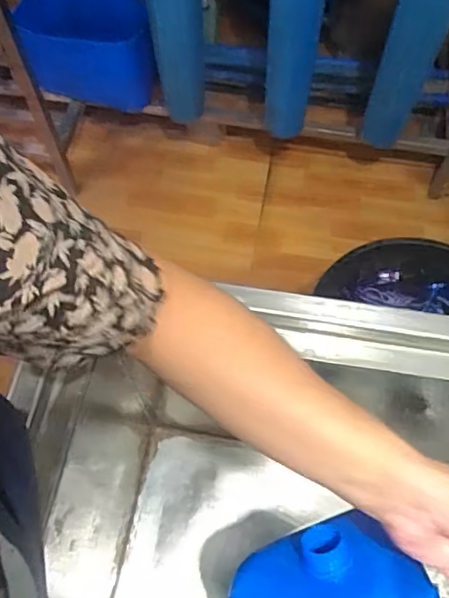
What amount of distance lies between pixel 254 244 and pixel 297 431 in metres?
1.32

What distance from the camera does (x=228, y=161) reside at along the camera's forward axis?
5.832 ft

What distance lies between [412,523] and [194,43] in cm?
122.0

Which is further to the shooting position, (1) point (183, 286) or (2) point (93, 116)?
(2) point (93, 116)

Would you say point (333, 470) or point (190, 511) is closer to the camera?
point (333, 470)

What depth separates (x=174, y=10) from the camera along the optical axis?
3.886 feet

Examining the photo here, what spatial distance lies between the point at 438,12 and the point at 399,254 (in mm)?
445

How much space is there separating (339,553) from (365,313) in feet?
0.66

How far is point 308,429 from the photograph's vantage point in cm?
37.2

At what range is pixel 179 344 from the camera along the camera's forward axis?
38.1 cm

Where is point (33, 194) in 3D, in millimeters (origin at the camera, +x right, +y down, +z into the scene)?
(-89, -49, 264)

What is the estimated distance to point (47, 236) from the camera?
261 mm

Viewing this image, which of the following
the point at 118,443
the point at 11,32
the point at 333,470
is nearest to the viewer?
the point at 333,470

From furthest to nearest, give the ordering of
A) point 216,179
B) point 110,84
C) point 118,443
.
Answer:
point 216,179, point 110,84, point 118,443

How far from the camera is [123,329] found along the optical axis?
354 mm

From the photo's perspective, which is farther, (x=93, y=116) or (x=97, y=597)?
(x=93, y=116)

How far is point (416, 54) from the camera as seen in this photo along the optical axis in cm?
108.9

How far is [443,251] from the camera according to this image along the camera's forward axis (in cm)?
99.6

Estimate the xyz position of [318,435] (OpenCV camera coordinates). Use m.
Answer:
(0.062, 0.090, 0.370)

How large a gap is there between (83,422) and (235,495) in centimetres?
27.2

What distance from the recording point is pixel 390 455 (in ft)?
1.19

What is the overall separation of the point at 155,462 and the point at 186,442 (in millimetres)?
55

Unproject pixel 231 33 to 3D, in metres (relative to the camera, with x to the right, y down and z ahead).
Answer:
(0.028, -1.095, 2.306)
